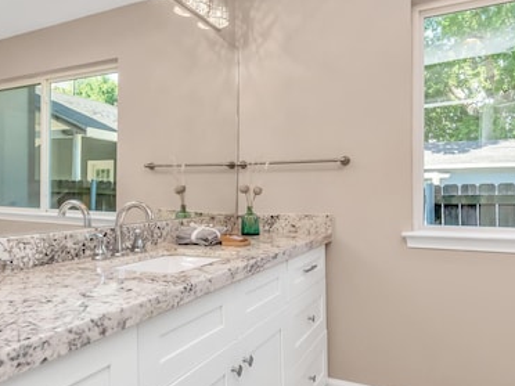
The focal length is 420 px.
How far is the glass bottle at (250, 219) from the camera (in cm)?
224.6
